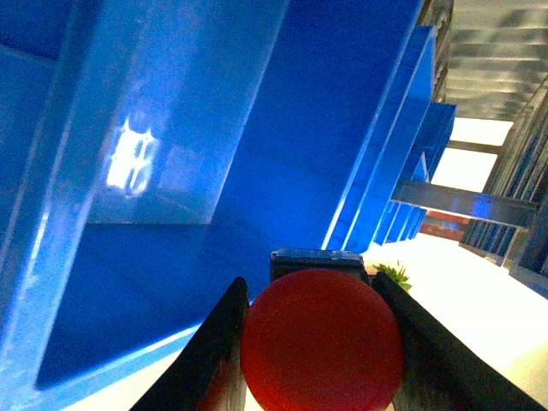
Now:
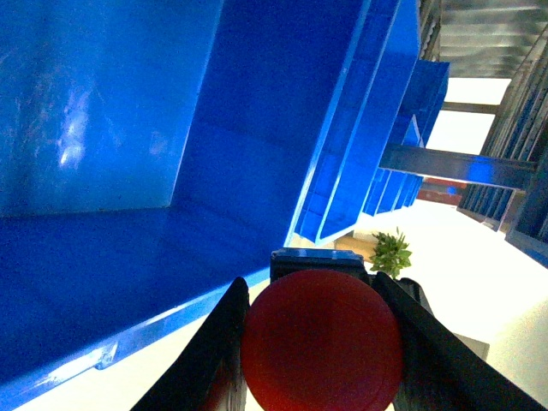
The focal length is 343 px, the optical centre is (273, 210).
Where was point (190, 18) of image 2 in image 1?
[244, 63]
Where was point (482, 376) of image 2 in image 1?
on the gripper
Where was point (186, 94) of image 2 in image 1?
[233, 126]
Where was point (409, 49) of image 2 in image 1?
[423, 93]
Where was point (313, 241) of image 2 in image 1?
hidden
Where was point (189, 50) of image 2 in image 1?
[240, 89]
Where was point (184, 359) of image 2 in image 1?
on the gripper
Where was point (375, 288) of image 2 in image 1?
on the gripper
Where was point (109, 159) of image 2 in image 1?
[169, 179]
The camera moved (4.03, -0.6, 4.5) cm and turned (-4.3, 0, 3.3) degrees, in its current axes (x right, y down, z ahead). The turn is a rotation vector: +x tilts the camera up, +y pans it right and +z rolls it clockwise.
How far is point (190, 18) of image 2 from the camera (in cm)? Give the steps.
Same point in image 1: (244, 63)
Lens distortion: small
With the camera's turn undone = (244, 63) rotated by (4.3, 0, -3.3) degrees = (233, 33)
Disparity in x = 233 - 190 = 43 px
Pixels from centre = 233 - 273 = -40 px
Depth = (focal length * move right - pixels from centre * move ahead) / disparity = (343 * 4.03 - (-40) * 4.5) / 43 = (1382.29 - (-180)) / 43 = 1562.29 / 43 = 36.3 cm
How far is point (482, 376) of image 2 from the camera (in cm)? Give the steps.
Same point in image 1: it moves with the camera, so can't triangulate
Estimated depth ≈ 6.2 cm
